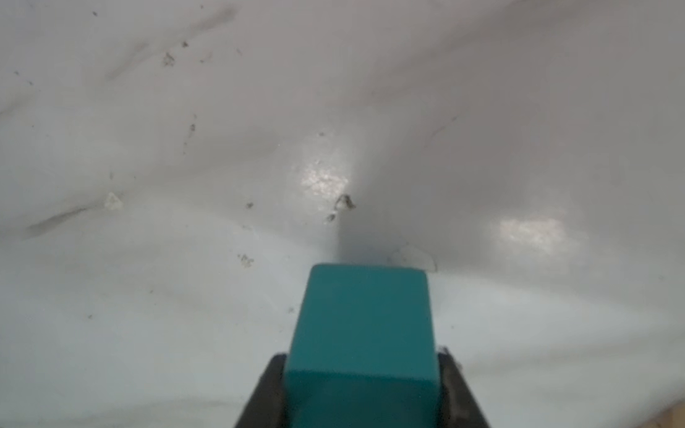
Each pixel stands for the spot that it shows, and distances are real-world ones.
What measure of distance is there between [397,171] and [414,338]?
0.126ft

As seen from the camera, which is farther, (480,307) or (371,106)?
(480,307)

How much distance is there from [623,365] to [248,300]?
11.1cm

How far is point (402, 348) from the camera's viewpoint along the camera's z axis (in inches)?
3.48

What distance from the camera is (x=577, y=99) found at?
89 millimetres

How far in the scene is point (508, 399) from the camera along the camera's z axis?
0.135 meters

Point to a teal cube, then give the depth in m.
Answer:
[363,368], 0.085 m

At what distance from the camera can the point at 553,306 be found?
11.6cm

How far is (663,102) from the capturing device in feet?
0.281

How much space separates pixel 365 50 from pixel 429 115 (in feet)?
0.070

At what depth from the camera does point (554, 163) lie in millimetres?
97

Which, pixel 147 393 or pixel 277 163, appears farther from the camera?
pixel 147 393

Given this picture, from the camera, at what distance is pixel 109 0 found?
10.4 centimetres

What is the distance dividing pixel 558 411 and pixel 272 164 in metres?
0.110

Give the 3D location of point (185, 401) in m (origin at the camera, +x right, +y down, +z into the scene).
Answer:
(-0.059, 0.065, 0.173)

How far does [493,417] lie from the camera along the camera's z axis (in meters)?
0.141

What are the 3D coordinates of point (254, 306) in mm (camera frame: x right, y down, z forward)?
(-28, 27, 142)

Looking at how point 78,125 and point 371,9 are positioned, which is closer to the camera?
point 371,9
